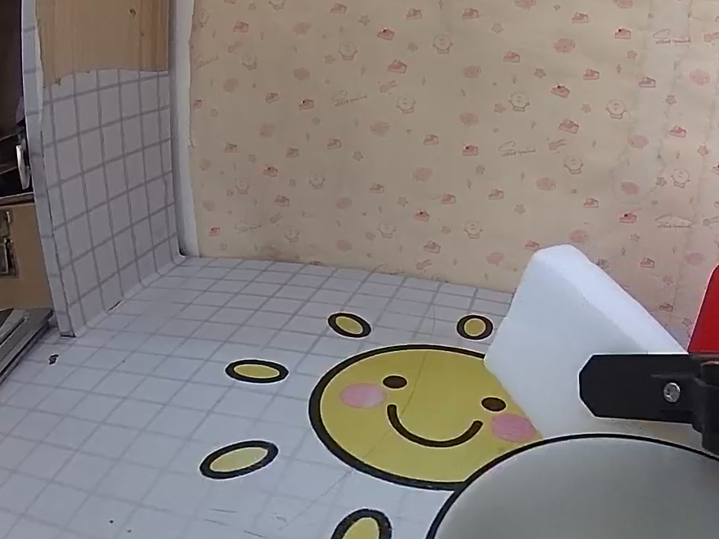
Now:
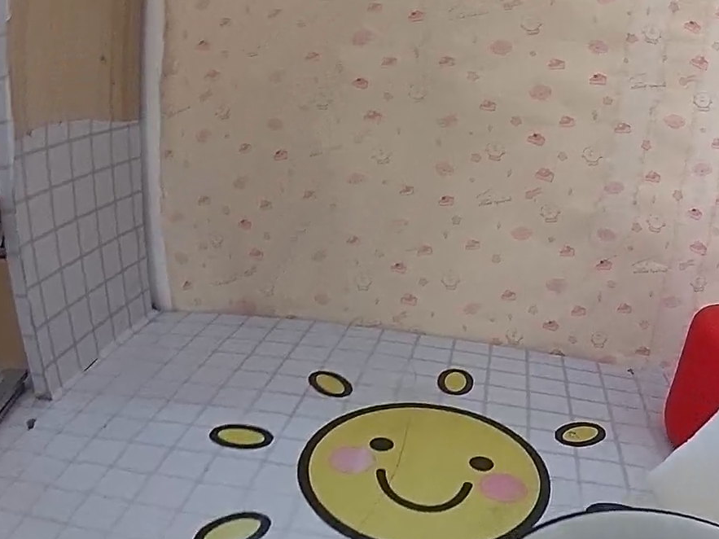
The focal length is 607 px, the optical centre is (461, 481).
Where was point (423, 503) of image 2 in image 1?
[431, 438]
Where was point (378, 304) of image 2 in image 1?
[401, 251]
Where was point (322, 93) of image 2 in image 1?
[347, 44]
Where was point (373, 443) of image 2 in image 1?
[386, 380]
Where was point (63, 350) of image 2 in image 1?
[87, 290]
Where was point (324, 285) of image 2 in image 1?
[348, 232]
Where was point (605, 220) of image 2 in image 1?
[629, 173]
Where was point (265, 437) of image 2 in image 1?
[279, 372]
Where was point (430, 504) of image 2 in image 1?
[438, 439]
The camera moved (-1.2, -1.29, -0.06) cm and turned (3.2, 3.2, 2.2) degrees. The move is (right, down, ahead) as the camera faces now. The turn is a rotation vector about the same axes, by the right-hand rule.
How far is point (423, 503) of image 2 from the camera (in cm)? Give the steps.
Same point in image 1: (431, 438)
Lens distortion: small
Without the rotation = (431, 438) rotated by (-3.2, -3.2, -2.2) degrees = (396, 474)
Disparity in y = 474 − 503 = -29 px
Pixels from centre = 474 − 481 = -7 px
Depth = (focal length × move down − pixels from centre × move ahead) ÷ disparity = (607 × (-1.29) − (-7) × (-0.06)) ÷ (-29) = (-783.03 − 0.42) ÷ (-29) = -783.45 ÷ (-29) = 27.0 cm
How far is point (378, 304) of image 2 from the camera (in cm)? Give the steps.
Same point in image 1: (401, 251)
Lens distortion: too large to triangulate
Depth ≈ 40.7 cm
